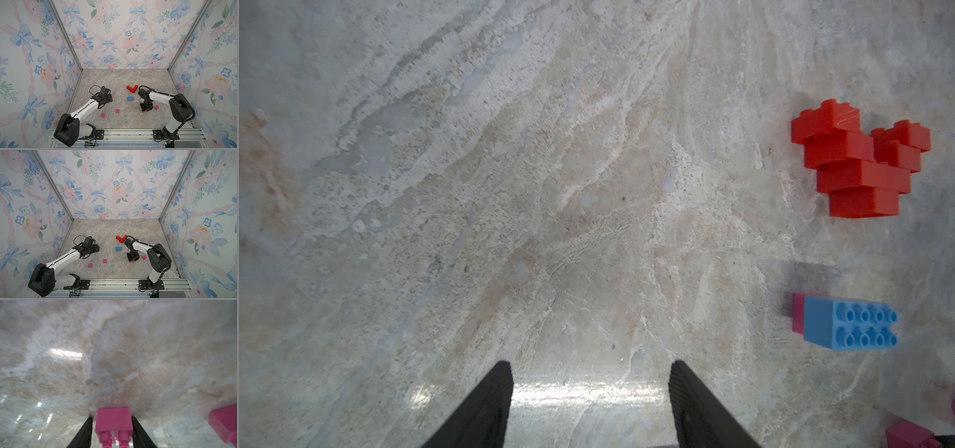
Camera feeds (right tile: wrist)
Question: How far do I need to slide sideways to line up with the longer blue brick @ [851, 325] (cm)? Tell me briefly.
Answer: Approximately 18.4 centimetres to the right.

